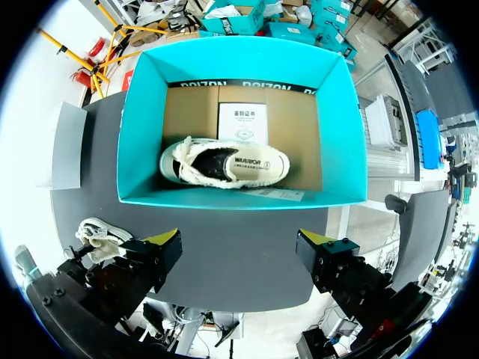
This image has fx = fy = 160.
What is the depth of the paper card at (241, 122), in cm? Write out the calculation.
Physical size ≈ 11.0 cm
Edge pixels: (218, 122), (266, 123)
Apparent size = sqrt((266 - 218)^2 + (123 - 122)^2) = 48 px
Distance from the camera = focal length * physical size / apparent size = 160 * 11.0 / 48 = 36.7 cm
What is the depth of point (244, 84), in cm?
33.1
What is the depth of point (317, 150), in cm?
34.2
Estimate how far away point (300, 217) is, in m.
0.35
